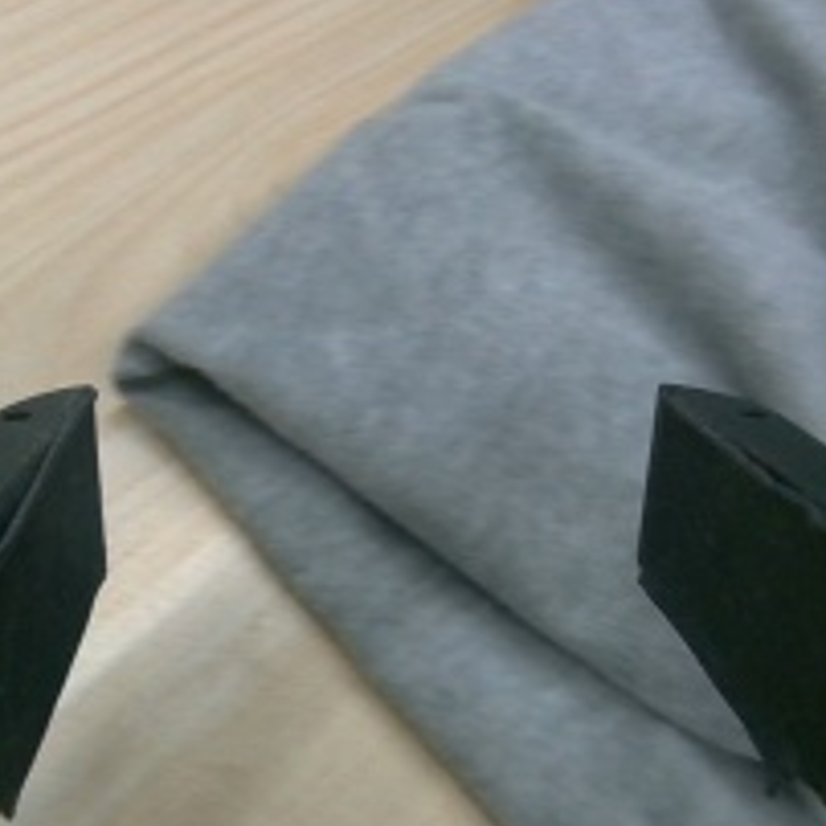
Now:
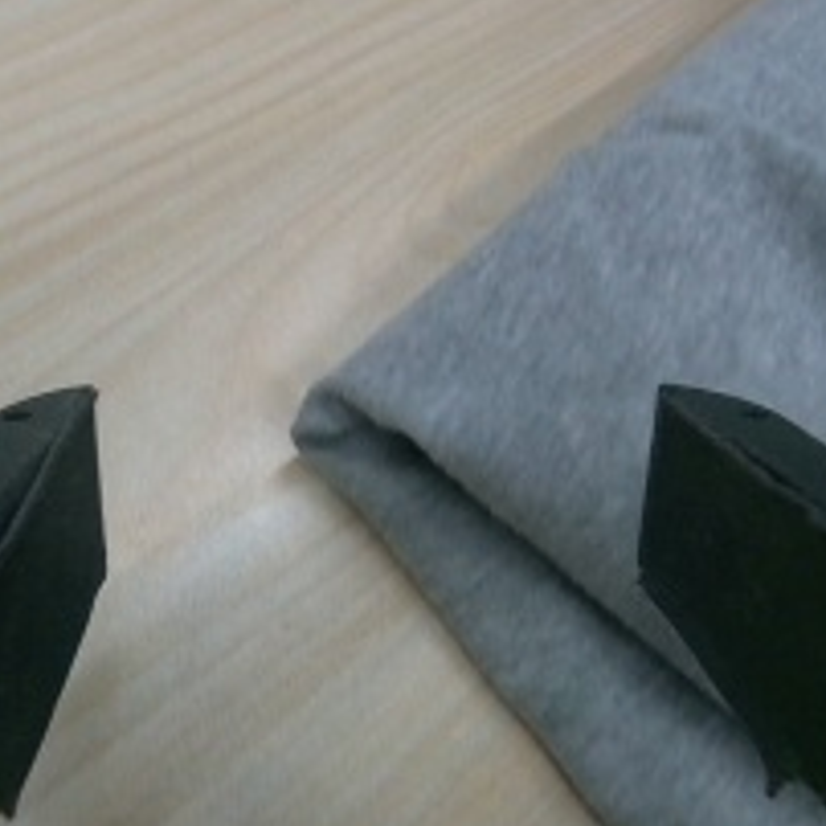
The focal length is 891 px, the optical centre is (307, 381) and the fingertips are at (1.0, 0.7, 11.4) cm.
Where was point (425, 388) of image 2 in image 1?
[213, 327]
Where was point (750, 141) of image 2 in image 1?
[499, 105]
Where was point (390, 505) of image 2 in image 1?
[197, 435]
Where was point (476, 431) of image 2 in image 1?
[256, 361]
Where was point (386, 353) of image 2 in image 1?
[183, 301]
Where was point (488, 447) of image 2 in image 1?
[267, 373]
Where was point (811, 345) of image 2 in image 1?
[549, 275]
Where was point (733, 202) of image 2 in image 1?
[484, 157]
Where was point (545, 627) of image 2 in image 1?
[331, 531]
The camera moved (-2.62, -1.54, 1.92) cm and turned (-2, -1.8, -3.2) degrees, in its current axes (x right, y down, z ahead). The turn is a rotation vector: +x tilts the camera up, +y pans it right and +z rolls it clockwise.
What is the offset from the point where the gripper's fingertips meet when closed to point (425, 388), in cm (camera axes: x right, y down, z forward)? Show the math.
Same point in image 1: (213, 327)
Lens distortion: small
With the camera's turn undone = (213, 327) rotated by (2, 1.8, 3.2) degrees = (245, 292)
Shift in x = 245 - 425 = -180 px
Pixels from centre = 245 - 307 = -62 px
Depth = (focal length * move right - pixels from centre * move ahead) / shift = (891 * (-2.62) - (-62) * 1.92) / (-180) = (-2334.42 - (-119.04)) / (-180) = -2215.38 / (-180) = 12.3 cm
Right of the camera = (x - centre x) * depth / focal length = (425 - 307) * 12.3 / 891 = 1.6 cm
Down from the camera = (y - centre y) * depth / focal length = (388 - 381) * 12.3 / 891 = 0.1 cm
Offset = (right, down, depth) - fingertips = (1.6, 0.1, 12.3) - (1.0, 0.7, 11.4) = (0.6, -0.6, 0.9) cm
Would closing now pinch that exact spot? maybe
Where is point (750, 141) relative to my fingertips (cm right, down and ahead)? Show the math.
Same point in image 1: (499, 105)
Lens distortion: small
With the camera's turn undone = (499, 105) rotated by (2, 1.8, 3.2) degrees = (547, 80)
Shift in x = 547 - 750 = -203 px
Pixels from centre = 547 - 307 = 240 px
Depth = (focal length * move right - pixels from centre * move ahead) / shift = (891 * (-2.62) - 240 * 1.92) / (-203) = (-2334.42 - 460.8) / (-203) = -2795.22 / (-203) = 13.8 cm
Right of the camera = (x - centre x) * depth / focal length = (750 - 307) * 13.8 / 891 = 6.9 cm
Down from the camera = (y - centre y) * depth / focal length = (141 - 381) * 13.8 / 891 = -3.7 cm
Offset = (right, down, depth) - fingertips = (6.9, -3.7, 13.8) - (1.0, 0.7, 11.4) = (5.9, -4.4, 2.4) cm
Would closing now pinch that exact spot? no
